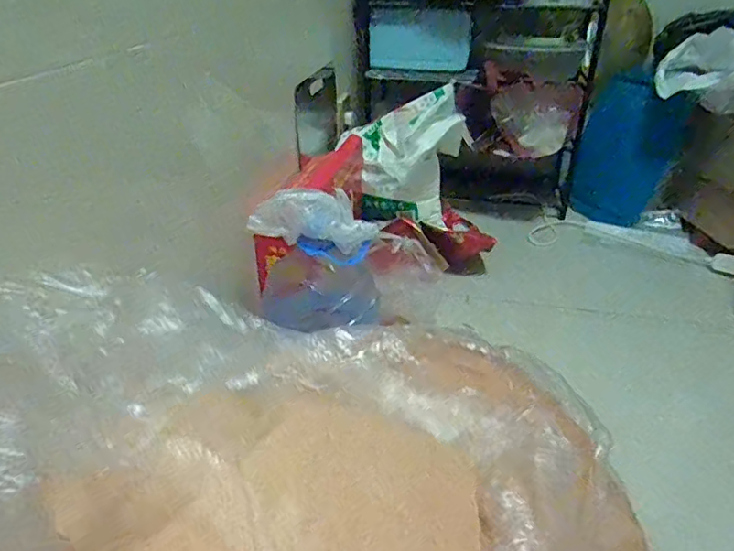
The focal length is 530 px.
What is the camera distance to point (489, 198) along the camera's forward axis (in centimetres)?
160.8

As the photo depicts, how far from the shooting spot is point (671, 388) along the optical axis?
1161mm

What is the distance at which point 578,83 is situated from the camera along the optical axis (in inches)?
59.42

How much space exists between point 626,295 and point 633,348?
327 millimetres

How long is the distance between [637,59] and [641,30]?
0.102 metres

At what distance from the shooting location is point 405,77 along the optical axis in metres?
1.591

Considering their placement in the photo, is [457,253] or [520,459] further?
[457,253]

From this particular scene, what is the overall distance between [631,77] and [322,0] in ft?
2.753

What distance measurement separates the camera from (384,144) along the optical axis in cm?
120.7

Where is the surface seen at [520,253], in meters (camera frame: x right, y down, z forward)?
(0.480, -0.067, 1.650)

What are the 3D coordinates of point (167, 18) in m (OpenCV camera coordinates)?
(-0.465, -0.597, 1.226)

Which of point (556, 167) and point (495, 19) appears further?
point (556, 167)

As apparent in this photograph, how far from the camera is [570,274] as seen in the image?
1595 millimetres

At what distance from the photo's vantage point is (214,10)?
1242mm

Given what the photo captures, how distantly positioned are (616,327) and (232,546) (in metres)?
1.055

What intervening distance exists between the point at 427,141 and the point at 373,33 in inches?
25.03

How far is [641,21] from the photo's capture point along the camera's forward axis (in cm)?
138.5

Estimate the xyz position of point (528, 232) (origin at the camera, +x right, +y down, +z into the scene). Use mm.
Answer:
(493, -130, 1608)

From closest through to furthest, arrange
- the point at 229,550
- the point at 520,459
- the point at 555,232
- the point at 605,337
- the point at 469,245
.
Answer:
the point at 229,550 < the point at 520,459 < the point at 605,337 < the point at 469,245 < the point at 555,232

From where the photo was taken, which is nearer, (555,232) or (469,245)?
(469,245)

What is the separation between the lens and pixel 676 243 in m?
1.452

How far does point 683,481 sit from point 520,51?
1121mm

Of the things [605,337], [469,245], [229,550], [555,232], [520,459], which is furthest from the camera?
[555,232]
